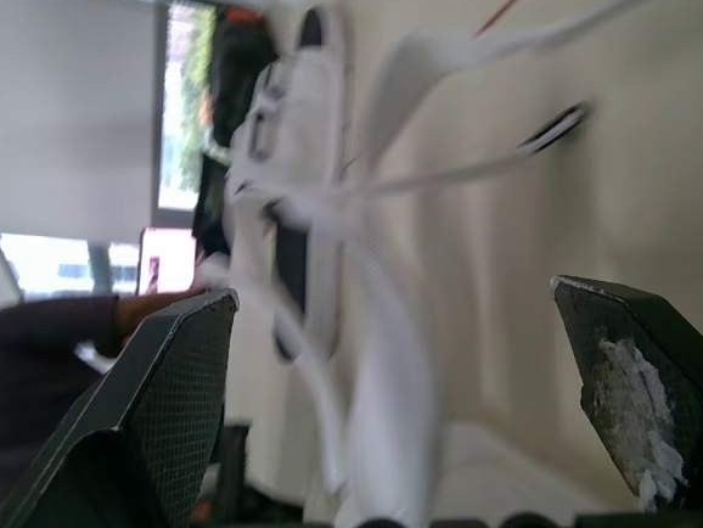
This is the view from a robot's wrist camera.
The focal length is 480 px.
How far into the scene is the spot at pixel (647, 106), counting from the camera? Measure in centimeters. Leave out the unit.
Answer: 10.4
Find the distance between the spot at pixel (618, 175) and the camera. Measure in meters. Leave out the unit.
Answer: 0.111
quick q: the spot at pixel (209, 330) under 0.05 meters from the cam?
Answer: no
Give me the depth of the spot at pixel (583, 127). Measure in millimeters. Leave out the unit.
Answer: 121
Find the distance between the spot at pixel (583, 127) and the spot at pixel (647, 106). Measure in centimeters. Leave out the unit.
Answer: 1.8
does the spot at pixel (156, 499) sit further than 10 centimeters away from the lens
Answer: no
